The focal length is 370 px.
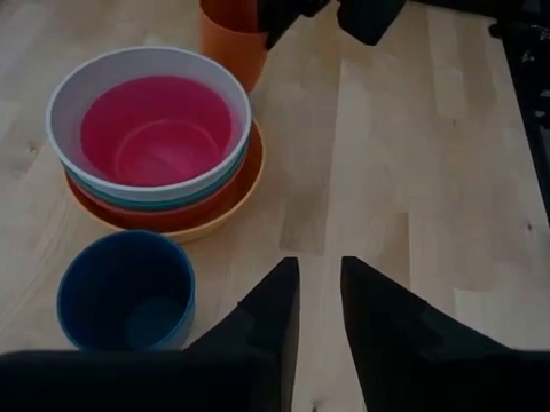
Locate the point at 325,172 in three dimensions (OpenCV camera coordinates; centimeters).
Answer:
(5.5, -3.6, 40.1)

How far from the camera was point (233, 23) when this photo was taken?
0.37 metres

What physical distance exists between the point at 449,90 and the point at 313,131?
8.29 inches

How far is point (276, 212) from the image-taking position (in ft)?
1.21

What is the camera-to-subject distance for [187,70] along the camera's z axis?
324 millimetres

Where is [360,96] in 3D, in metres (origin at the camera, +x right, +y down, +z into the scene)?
(0.108, -0.138, 0.467)

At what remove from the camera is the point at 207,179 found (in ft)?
0.85

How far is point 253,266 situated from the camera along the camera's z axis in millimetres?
339

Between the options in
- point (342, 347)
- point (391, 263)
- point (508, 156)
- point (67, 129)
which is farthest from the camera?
point (508, 156)

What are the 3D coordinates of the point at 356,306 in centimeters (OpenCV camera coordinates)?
(1.9, 2.3, 8.6)

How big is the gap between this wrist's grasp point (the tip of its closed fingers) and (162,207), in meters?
0.18

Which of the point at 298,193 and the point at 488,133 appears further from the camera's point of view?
the point at 488,133

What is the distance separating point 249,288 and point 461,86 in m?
0.40

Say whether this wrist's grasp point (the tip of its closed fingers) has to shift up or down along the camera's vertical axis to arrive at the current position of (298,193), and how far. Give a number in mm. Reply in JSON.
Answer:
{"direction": "up", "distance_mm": 32}

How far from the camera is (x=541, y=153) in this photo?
1.437ft

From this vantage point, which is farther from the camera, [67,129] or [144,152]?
[144,152]

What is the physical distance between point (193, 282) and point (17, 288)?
7.45 inches

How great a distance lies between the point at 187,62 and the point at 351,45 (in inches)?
11.31

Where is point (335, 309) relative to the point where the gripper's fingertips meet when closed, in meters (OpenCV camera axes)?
(0.040, 0.071, 0.216)

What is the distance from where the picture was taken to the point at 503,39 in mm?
567

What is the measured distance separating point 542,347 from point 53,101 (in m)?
0.45

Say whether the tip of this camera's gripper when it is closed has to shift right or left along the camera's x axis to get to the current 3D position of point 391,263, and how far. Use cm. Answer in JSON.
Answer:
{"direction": "right", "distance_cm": 9.9}

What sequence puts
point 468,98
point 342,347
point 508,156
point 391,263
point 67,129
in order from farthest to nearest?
point 468,98
point 508,156
point 391,263
point 342,347
point 67,129

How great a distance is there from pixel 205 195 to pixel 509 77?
0.49 m

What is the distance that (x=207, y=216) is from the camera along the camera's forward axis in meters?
0.29

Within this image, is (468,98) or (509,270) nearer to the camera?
(509,270)

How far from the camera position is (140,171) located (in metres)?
0.33
